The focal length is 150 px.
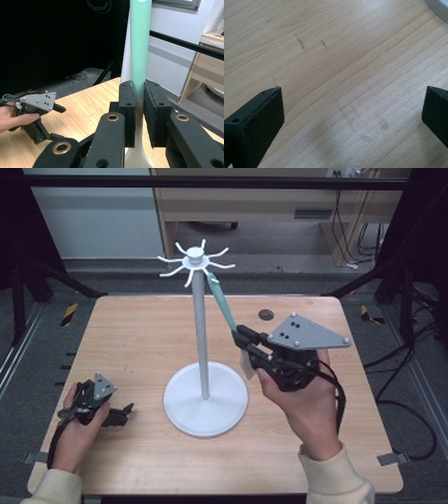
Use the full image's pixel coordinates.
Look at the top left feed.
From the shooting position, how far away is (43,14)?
1.39 metres

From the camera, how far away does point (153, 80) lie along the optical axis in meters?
1.91

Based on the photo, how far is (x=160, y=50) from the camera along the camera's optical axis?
1.70 m

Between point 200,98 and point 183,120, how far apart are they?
2.12m

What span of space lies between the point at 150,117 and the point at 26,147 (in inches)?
17.74

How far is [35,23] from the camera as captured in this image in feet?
4.54

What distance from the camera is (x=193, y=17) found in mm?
1293

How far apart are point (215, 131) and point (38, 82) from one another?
1.89 meters

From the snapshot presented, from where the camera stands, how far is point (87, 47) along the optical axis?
1.87 meters

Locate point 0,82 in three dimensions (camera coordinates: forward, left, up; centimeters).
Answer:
(144.3, 99.3, 1.6)

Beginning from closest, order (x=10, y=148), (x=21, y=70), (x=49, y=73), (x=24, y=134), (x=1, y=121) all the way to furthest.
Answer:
1. (x=1, y=121)
2. (x=10, y=148)
3. (x=24, y=134)
4. (x=21, y=70)
5. (x=49, y=73)

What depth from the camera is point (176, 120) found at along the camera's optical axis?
6.6 centimetres

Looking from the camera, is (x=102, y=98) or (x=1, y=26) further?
(x=1, y=26)

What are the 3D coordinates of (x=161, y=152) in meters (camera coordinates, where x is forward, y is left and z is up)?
(0.432, -0.145, -0.202)

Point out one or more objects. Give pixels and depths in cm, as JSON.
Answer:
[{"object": "handle", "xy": [139, 45], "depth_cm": 8.6}]

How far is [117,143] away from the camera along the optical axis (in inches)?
2.15

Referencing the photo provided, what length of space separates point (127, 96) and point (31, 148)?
440 mm

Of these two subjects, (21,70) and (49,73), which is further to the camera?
(49,73)
